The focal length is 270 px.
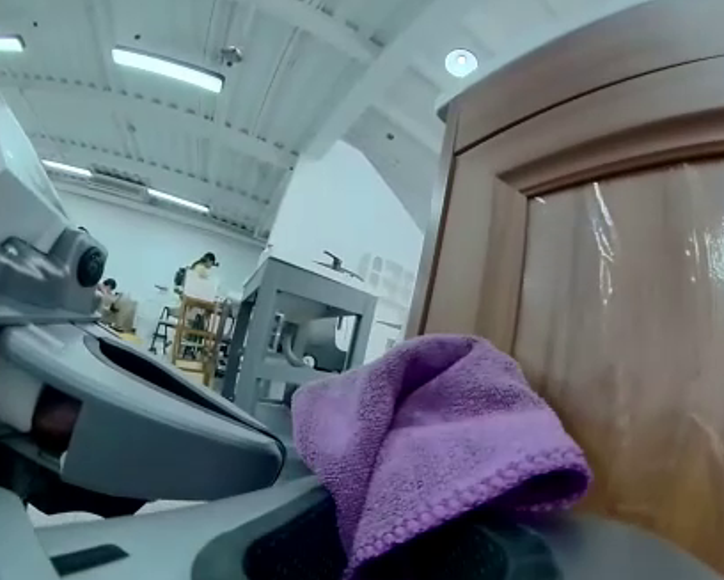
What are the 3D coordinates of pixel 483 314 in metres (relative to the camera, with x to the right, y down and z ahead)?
(0.059, 0.011, 0.122)

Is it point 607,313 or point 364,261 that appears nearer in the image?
point 607,313

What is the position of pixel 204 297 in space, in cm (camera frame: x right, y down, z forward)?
(-116.1, 2.0, 186.6)

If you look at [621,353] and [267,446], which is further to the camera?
[267,446]

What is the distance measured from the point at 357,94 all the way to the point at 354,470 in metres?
2.739

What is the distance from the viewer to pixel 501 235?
0.425 feet

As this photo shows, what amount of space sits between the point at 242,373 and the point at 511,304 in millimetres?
772

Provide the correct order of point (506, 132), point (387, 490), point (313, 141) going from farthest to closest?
point (313, 141) > point (506, 132) > point (387, 490)

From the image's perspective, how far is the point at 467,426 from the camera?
72 millimetres

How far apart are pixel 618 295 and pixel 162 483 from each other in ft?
0.569

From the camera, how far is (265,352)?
763mm

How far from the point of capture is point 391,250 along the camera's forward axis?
456.4 centimetres

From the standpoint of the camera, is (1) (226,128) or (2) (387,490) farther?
(1) (226,128)

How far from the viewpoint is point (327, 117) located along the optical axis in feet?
8.397

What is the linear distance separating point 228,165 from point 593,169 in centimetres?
483.4

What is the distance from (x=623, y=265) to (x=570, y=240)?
27 millimetres

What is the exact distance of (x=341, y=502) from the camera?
0.064 m

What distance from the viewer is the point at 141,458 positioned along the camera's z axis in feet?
0.196

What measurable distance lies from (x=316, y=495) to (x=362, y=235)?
4309 millimetres

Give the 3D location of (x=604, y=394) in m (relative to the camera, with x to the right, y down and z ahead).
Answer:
(0.084, 0.033, 0.068)

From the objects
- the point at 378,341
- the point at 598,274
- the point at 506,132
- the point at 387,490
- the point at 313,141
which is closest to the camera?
the point at 387,490

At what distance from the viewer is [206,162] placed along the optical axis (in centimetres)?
390.7

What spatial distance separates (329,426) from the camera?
0.088 m
